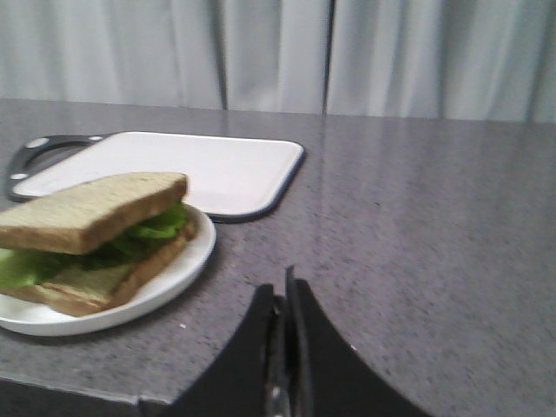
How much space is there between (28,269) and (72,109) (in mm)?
631

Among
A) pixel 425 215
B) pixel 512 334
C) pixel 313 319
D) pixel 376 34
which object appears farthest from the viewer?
pixel 376 34

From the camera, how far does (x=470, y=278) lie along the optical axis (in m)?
0.34

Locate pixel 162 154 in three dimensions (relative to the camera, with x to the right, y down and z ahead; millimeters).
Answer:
(-155, -61, 586)

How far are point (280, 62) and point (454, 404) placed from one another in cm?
64.6

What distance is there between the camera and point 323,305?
30.9 cm

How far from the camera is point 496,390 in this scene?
24.3 centimetres

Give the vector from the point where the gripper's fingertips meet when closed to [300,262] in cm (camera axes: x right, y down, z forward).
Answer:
(1.8, 2.2, 24.2)

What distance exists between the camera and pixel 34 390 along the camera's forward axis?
0.830 ft

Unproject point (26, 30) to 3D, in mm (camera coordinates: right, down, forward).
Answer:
(-495, -333, 857)

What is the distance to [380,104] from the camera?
2.480ft

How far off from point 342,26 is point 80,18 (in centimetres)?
49.5

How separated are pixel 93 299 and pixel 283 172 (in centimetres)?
28.4

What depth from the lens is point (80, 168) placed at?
21.54 inches

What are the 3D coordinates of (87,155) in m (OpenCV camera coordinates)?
(-0.258, -0.059, 0.590)

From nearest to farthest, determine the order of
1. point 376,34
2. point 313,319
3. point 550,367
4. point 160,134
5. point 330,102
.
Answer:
point 313,319
point 550,367
point 160,134
point 376,34
point 330,102

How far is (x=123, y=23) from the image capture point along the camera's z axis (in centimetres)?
79.5

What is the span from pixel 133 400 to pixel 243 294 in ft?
0.34

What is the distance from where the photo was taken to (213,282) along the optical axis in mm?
335

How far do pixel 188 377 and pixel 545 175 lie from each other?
0.47 metres

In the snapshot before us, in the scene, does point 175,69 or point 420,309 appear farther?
point 175,69

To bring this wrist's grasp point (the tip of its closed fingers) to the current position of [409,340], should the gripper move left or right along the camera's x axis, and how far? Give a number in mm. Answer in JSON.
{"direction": "right", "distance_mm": 83}

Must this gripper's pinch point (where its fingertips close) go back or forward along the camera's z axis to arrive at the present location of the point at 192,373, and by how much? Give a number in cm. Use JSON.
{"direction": "forward", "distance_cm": 14.1}

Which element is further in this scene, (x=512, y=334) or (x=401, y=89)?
(x=401, y=89)

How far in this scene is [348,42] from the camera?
72.4 cm

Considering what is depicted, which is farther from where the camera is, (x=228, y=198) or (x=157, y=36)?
(x=157, y=36)

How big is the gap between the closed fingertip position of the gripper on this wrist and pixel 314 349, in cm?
3.7
